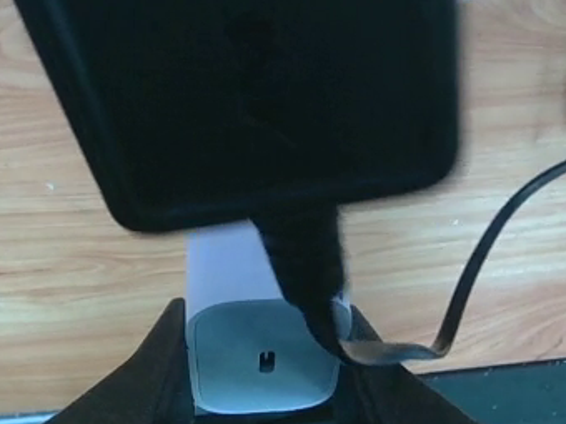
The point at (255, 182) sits 4.9 cm from the camera.
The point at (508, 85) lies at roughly 20.4 cm from the camera.
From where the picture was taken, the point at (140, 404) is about 8.7 cm away.
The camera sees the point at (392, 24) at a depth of 4.2 cm.
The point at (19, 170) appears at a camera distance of 21.8 cm.
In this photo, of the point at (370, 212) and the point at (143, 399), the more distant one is the point at (370, 212).
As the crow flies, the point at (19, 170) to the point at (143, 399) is 14.8 cm.
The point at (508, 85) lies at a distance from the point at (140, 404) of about 15.4 cm.
